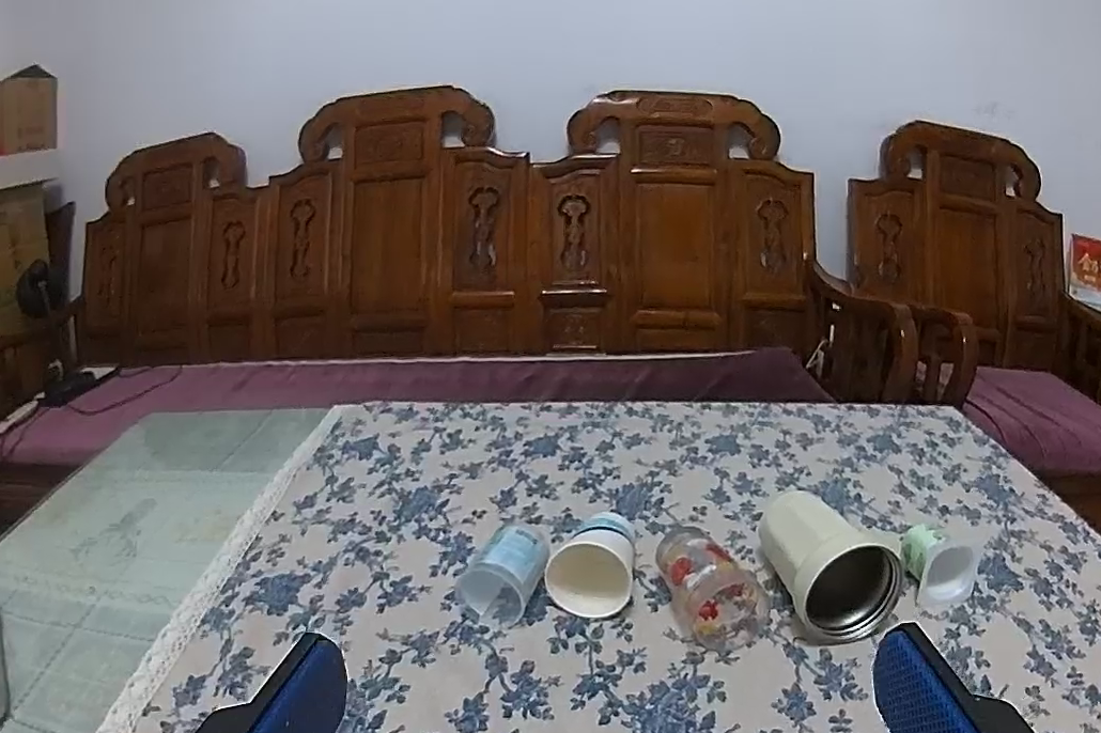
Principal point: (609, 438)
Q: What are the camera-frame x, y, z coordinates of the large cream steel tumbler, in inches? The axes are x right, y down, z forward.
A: (7.2, 4.3, 20.4)
